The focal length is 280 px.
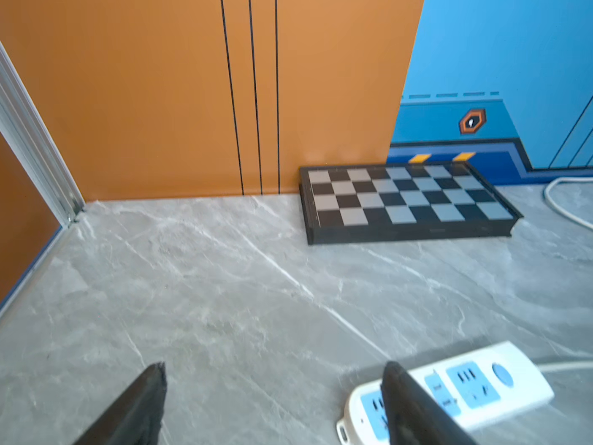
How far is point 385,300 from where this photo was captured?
0.376 meters

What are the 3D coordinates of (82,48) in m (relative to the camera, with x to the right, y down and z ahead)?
(-0.307, -0.233, 0.379)

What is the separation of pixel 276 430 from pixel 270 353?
6.9 cm

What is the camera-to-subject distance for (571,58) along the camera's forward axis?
18.35 inches

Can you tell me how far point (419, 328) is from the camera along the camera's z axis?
1.153ft

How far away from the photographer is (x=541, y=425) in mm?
287

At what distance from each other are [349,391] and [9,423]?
335 mm

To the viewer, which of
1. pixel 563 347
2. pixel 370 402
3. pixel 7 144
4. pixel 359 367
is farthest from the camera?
pixel 7 144

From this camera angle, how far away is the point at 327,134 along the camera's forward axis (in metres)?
0.501

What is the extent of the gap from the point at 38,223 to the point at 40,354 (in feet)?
0.852

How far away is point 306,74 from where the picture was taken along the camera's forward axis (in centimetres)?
43.7

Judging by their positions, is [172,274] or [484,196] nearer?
[172,274]

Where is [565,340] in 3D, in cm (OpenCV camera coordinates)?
(30.3, 12.4, 34.9)

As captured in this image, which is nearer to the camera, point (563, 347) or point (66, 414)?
point (66, 414)

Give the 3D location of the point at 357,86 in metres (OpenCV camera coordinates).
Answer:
(0.094, -0.203, 0.456)

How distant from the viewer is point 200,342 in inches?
12.80

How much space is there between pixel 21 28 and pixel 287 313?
0.509 m

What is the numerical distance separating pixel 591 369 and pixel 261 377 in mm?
347

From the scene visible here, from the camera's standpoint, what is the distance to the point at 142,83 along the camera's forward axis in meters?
0.417

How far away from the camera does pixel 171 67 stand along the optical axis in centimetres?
40.9

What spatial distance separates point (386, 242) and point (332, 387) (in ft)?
0.738

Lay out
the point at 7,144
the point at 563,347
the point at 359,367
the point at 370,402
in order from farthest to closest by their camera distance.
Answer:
the point at 7,144, the point at 563,347, the point at 359,367, the point at 370,402
